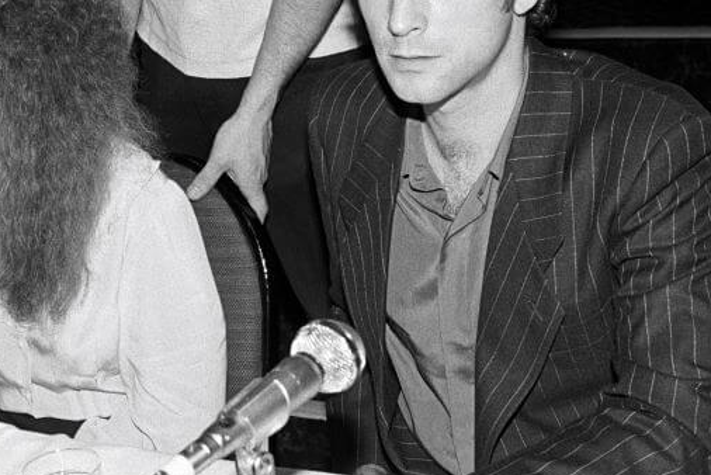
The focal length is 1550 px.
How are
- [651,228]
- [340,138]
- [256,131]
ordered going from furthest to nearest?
[256,131] → [340,138] → [651,228]

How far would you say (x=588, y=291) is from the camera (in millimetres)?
1874

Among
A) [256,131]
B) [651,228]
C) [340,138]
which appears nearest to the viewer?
[651,228]

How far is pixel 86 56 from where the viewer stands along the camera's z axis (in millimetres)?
2141

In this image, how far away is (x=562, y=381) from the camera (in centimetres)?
194

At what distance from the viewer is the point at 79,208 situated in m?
2.07

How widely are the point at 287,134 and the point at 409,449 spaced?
2.41 ft

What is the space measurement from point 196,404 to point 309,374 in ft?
3.03

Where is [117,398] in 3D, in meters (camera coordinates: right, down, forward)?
(-0.33, 0.22, 2.15)

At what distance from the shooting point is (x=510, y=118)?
6.36ft

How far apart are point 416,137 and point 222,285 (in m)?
0.36

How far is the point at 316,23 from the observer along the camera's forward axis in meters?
2.57

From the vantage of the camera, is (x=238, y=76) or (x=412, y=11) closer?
(x=412, y=11)

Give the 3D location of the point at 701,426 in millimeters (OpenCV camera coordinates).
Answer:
(374, 205, 1722)

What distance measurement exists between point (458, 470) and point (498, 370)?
21cm

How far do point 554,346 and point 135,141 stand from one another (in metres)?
0.66

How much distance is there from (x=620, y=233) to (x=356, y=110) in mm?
455

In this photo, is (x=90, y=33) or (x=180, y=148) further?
(x=180, y=148)

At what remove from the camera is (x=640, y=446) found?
1.66 meters

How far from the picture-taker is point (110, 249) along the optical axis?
2084mm

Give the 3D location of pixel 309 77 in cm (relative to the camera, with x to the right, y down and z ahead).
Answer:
(-8, -28, 268)

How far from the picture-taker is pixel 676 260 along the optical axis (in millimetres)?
1780

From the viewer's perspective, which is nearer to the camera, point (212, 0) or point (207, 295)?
point (207, 295)
